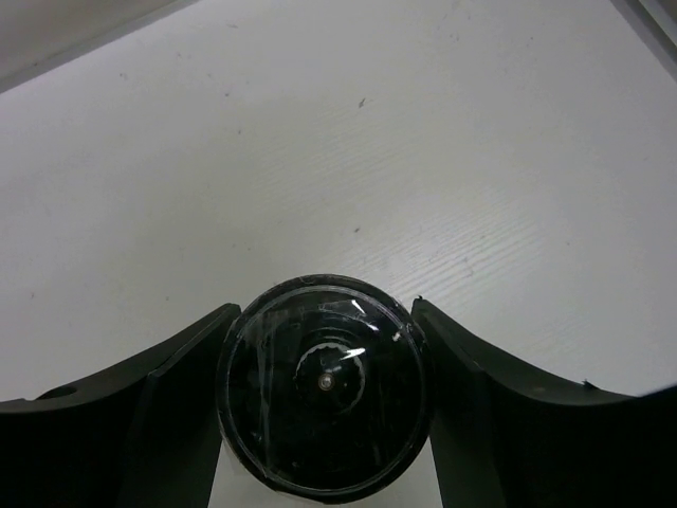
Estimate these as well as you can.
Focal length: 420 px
[request] What depth does the camera see the surface at (5, 156) at?
A) 11.8 inches B) 7.8 inches
[reply] A
[request] How far does the camera sit from the surface at (446, 284)?
A) 9.9 inches B) 4.5 inches C) 14.6 inches D) 6.7 inches
[reply] A
[request] How far does the surface at (412, 125) lie from the point of view of this shot?
A) 10.9 inches B) 19.2 inches
[reply] A
[request] The surface at (266, 30) is how far from the surface at (147, 273)?
A) 7.7 inches B) 16.5 inches
[reply] A
[request] dist the surface at (446, 284) to the surface at (5, 156)?
A) 23.2 inches B) 42.2 inches C) 12.7 inches
[reply] C
[request] Who is nearer to the camera, the surface at (491, 339) or the surface at (266, 30)?
A) the surface at (266, 30) B) the surface at (491, 339)
[reply] B
